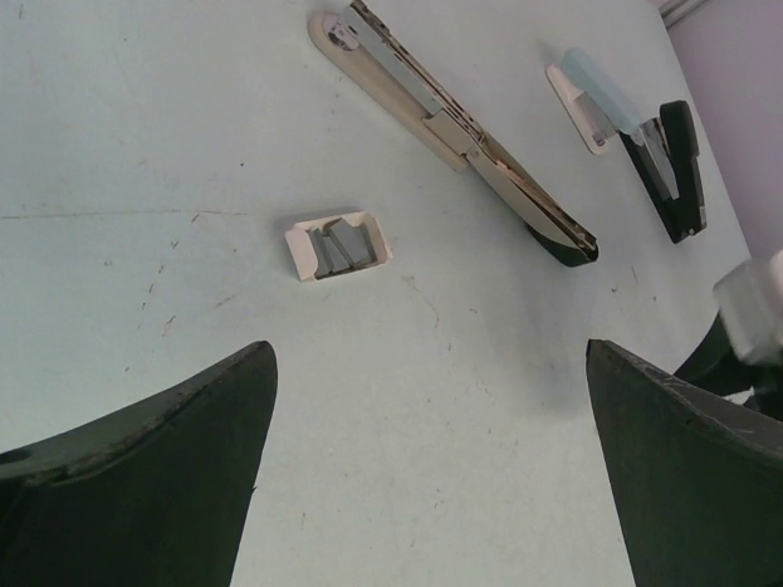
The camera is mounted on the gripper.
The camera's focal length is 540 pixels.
> Please find the distance between the long stapler at (x=353, y=39) and the gripper's fingertips.
About 30.1 centimeters
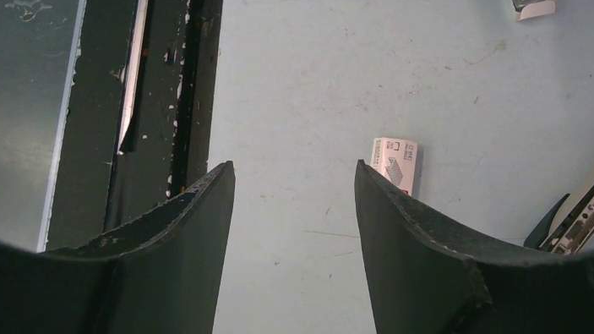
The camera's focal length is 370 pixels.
> Please find the distance between the small white box at (x=395, y=152) and the gripper's fingertips.
About 17.6 centimeters
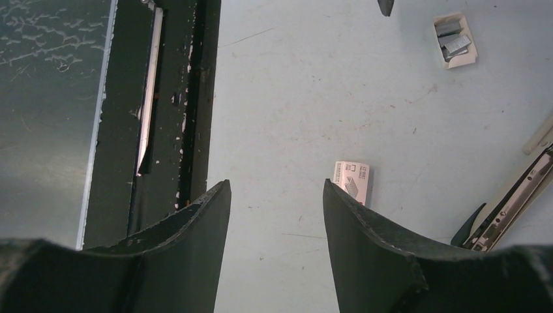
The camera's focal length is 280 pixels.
> Please find the distance between the small white box at (x=352, y=172) and the gripper's fingertips.
About 17.4 centimeters
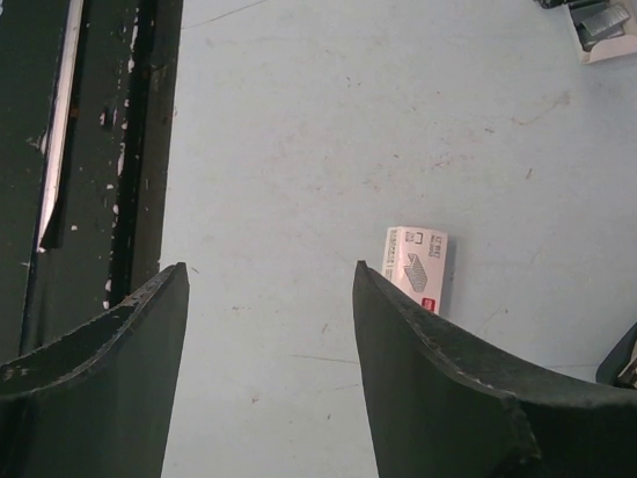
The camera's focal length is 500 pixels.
> Please find the distance between the small white box at (x=415, y=259) and the gripper's fingertips.
About 17.5 centimeters
